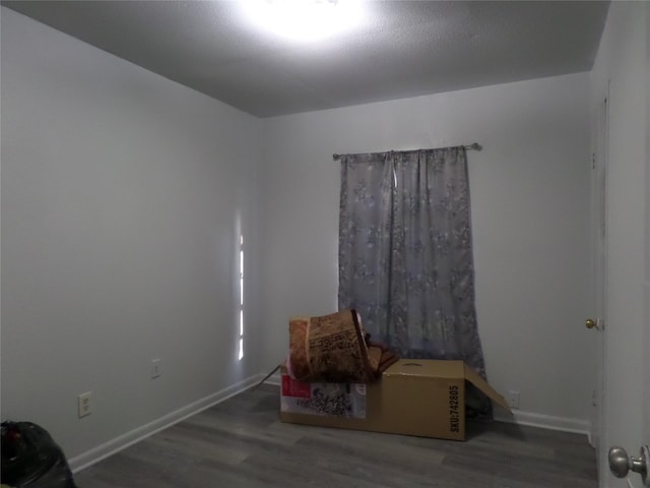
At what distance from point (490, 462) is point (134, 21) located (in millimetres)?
3101

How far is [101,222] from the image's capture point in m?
2.63

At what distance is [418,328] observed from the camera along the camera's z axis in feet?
11.1

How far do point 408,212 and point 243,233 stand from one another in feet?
4.74

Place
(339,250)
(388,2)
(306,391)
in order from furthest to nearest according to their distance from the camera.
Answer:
(339,250)
(306,391)
(388,2)

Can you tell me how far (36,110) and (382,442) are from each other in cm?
274

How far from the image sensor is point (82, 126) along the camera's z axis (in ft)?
8.30

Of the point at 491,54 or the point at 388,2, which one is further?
the point at 491,54

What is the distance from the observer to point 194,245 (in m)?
3.35

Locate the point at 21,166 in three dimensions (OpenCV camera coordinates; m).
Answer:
(-1.51, -0.39, 2.22)

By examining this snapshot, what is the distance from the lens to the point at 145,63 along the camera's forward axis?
2.85 meters

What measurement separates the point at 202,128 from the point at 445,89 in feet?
6.13

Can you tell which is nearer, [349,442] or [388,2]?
[388,2]

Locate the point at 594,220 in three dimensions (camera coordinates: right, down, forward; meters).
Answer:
(1.59, -0.14, 2.63)

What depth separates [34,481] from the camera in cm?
199

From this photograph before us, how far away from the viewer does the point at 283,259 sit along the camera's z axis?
400cm

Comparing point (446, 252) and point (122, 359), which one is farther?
point (446, 252)

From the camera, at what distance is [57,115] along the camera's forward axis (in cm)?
240

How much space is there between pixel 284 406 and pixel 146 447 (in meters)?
0.92

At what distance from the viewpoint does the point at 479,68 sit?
293 cm

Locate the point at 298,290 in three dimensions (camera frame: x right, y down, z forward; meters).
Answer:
(-0.24, 0.41, 3.94)

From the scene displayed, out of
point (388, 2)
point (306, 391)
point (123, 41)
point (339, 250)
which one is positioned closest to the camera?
point (388, 2)

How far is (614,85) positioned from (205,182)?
269cm
